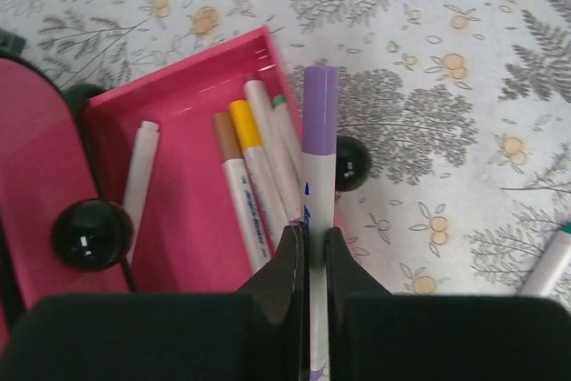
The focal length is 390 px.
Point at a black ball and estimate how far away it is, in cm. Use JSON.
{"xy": [91, 235], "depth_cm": 15.5}
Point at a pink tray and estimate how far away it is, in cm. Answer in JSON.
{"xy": [190, 259], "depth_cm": 24.3}
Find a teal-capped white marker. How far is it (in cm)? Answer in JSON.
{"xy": [566, 241], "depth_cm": 20.5}
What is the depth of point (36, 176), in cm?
16.2
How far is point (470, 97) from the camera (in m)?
0.23
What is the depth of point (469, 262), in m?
0.22
